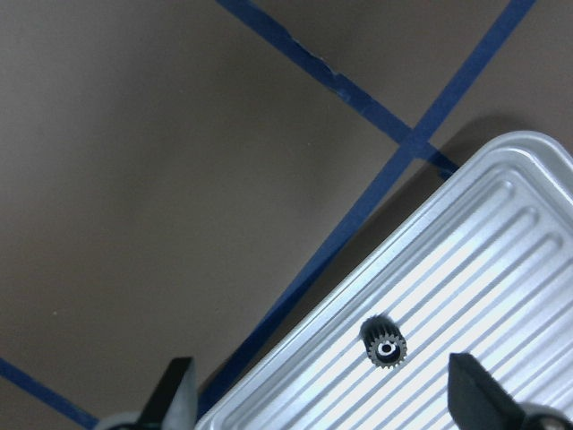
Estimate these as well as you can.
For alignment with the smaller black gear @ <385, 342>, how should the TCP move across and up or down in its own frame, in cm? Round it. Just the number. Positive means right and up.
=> +4, -2
